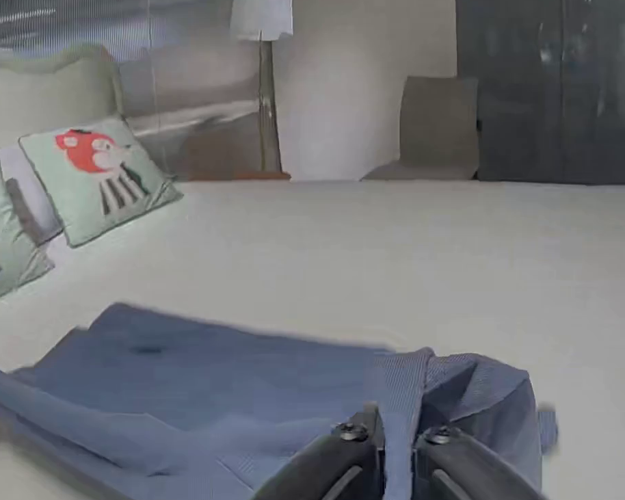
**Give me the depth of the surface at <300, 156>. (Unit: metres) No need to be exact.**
2.90

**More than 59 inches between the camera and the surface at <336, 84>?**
yes

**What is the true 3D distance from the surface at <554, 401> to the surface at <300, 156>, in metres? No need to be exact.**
2.75

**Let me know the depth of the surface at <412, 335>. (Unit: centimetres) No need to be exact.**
45

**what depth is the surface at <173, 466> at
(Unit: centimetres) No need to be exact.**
27

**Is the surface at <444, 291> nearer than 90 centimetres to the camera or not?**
yes

